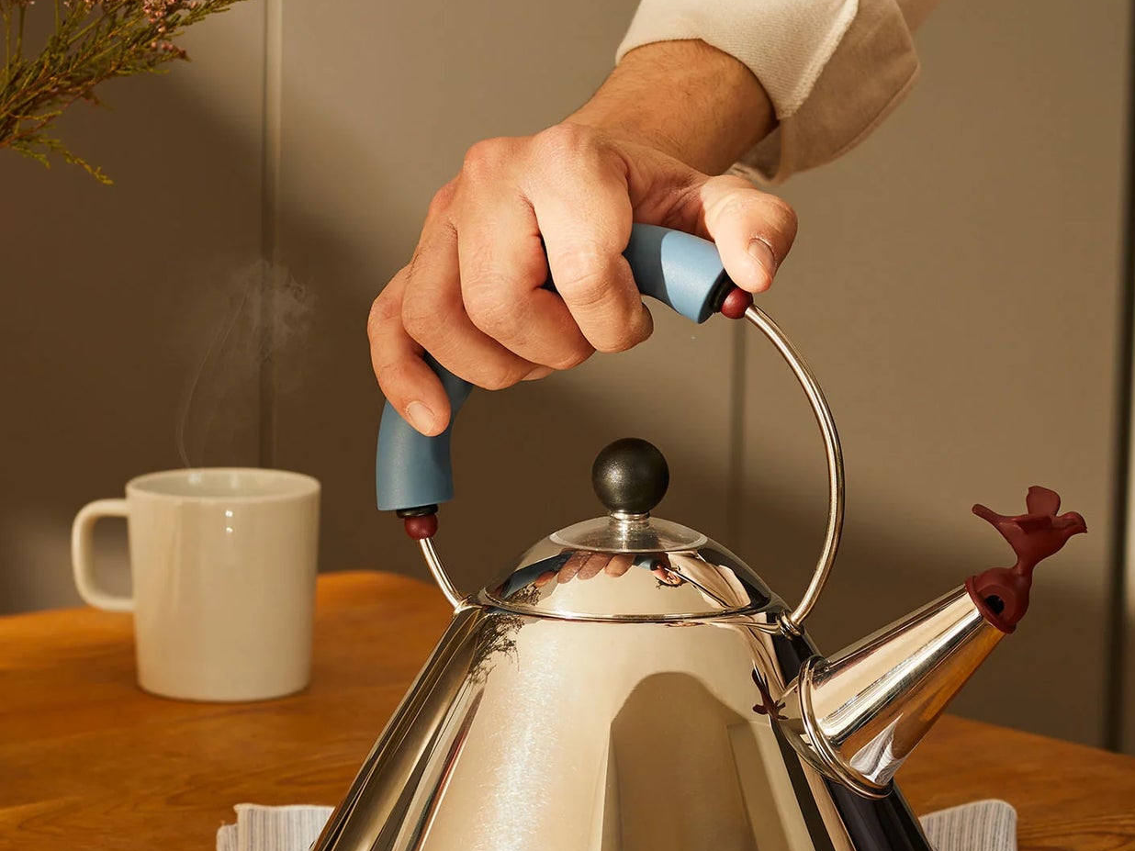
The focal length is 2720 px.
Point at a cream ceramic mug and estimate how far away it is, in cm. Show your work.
Location: (215, 580)
Edges: (174, 471), (258, 700)
Size in the image = √((258 - 174)² + (700 - 471)²) = 244 px
Actual size ≈ 10.7 cm
Distance = focal length · actual size / size in the image = 2720 · 10.7 / 244 = 119.3 cm
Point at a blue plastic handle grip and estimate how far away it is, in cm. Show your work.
Location: (650, 270)
Edges: (377, 486), (713, 247)
Size in the image = √((713 - 377)² + (486 - 247)²) = 412 px
Actual size ≈ 13.3 cm
Distance = focal length · actual size / size in the image = 2720 · 13.3 / 412 = 87.8 cm
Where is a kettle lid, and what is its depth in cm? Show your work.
Location: (630, 557)
Edges: (494, 580), (782, 604)
Size in the image = √((782 - 494)² + (604 - 580)²) = 289 px
Actual size ≈ 9.2 cm
Distance = focal length · actual size / size in the image = 2720 · 9.2 / 289 = 86.6 cm
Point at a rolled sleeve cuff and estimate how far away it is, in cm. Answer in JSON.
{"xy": [784, 27], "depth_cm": 109.4}
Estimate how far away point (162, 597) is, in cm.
119.5
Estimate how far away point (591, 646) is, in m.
0.834
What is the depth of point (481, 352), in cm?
91.8
